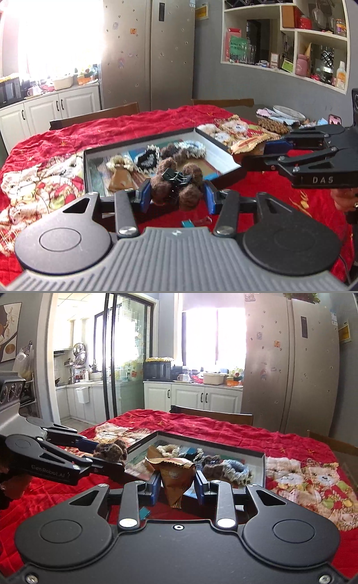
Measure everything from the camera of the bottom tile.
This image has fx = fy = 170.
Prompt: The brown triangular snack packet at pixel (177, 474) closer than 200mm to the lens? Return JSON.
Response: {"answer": true}

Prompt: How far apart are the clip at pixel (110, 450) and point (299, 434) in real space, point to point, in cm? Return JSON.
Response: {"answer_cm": 153.9}

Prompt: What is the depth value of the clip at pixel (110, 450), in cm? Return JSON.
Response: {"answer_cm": 19.7}

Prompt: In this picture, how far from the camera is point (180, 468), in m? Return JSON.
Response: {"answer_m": 0.133}

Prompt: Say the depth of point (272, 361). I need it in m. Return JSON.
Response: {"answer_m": 1.143}

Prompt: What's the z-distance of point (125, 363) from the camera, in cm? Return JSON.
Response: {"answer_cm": 204.7}

